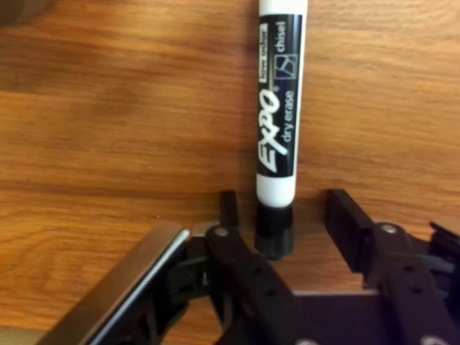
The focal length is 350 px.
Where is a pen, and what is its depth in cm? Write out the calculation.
Pixel: (281, 146)
Edge pixels: (257, 129), (298, 130)
Size in pixels = √((298 − 257)² + (130 − 129)²) = 41 px
Real size ≈ 1.8 cm
Distance from the camera = focal length × real size / size in pixels = 350 × 1.8 / 41 = 15.4 cm
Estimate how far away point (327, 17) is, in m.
0.149
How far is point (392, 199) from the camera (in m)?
0.175
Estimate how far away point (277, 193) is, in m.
0.163
